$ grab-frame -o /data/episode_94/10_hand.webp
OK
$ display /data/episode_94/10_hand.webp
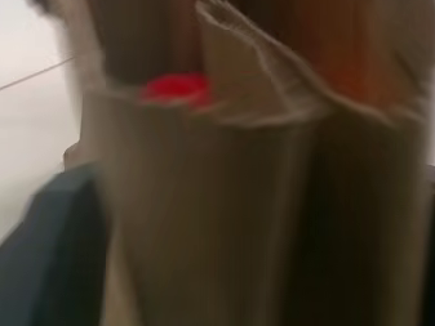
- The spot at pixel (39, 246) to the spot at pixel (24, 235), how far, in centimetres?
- 0.4 cm
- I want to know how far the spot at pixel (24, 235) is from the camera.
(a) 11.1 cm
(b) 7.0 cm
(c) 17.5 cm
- b
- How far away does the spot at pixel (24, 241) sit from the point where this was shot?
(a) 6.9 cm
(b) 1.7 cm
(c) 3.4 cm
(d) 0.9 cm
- a
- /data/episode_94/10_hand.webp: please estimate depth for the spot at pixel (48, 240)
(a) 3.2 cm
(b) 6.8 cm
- b
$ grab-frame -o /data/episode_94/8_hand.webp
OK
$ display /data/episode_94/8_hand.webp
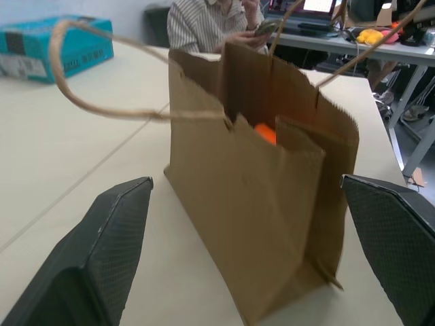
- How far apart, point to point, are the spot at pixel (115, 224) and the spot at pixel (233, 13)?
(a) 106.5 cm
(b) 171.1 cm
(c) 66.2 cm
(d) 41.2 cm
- a
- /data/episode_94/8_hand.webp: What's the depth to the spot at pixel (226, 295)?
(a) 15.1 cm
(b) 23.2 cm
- b
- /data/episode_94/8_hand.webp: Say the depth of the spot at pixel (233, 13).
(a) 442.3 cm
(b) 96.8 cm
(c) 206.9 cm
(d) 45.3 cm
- b
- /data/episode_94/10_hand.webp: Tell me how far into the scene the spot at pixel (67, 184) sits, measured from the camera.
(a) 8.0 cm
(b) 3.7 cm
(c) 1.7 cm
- a
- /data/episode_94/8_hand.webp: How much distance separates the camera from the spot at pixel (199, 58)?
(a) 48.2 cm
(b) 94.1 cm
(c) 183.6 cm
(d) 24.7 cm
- d
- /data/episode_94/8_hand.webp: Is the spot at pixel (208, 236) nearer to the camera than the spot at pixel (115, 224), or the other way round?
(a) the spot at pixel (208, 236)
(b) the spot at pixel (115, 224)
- b
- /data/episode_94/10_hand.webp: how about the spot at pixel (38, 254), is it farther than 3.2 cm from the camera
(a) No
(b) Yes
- b
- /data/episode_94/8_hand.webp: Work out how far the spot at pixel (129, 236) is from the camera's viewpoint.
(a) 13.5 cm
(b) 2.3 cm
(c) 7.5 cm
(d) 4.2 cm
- c
